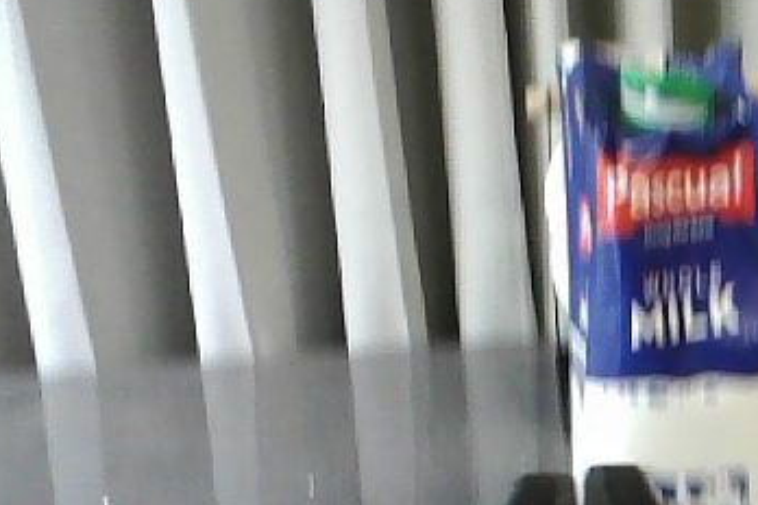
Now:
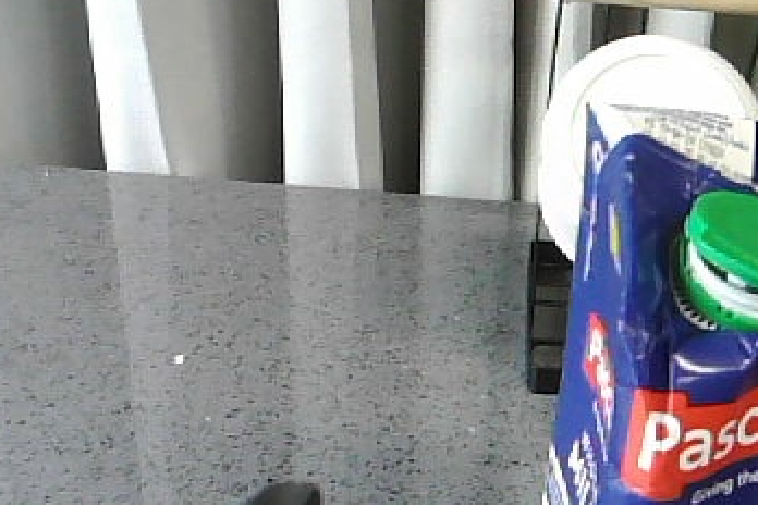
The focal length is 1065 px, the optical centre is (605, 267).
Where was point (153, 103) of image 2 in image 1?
[237, 293]
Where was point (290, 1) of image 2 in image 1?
[342, 194]
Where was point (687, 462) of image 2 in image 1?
[636, 202]
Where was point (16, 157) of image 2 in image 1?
[125, 362]
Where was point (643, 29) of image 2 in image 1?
hidden
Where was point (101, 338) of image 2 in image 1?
[215, 446]
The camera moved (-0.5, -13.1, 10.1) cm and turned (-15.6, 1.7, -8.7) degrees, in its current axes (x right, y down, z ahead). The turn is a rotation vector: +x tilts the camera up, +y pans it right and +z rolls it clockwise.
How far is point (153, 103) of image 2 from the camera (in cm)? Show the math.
Match in image 1: (237, 293)
Lens distortion: small
Without the rotation = (237, 293) rotated by (15.6, -1.7, 8.7) degrees = (209, -65)
Shift in y = -65 − 103 = -168 px
Pixels from centre = -65 − 267 = -332 px
Depth = (focal length × move down − pixels from centre × move ahead) ÷ shift = (1065 × (-13.1) − (-332) × 10.1) ÷ (-168) = (-13951.5 − (-3353.2)) ÷ (-168) = -10598.3 ÷ (-168) = 63.1 cm
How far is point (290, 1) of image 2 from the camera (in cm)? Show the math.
Match in image 1: (342, 194)
Lens distortion: small
Without the rotation = (342, 194) rotated by (15.6, -1.7, 8.7) degrees = (328, -157)
Shift in y = -157 − 1 = -158 px
Pixels from centre = -157 − 267 = -424 px
Depth = (focal length × move down − pixels from centre × move ahead) ÷ shift = (1065 × (-13.1) − (-424) × 10.1) ÷ (-158) = (-13951.5 − (-4282.4)) ÷ (-158) = -9669.1 ÷ (-158) = 61.2 cm
